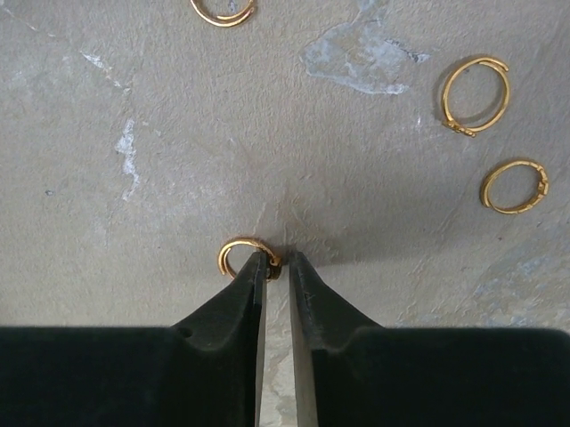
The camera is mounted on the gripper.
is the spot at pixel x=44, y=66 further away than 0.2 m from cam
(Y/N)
N

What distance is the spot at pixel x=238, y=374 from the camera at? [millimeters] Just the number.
57

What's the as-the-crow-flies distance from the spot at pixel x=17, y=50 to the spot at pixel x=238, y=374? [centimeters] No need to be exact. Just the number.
12

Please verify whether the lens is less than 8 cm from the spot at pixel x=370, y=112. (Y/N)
N

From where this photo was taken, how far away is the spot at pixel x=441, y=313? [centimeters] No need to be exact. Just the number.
16

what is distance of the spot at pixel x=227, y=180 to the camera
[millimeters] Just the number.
136

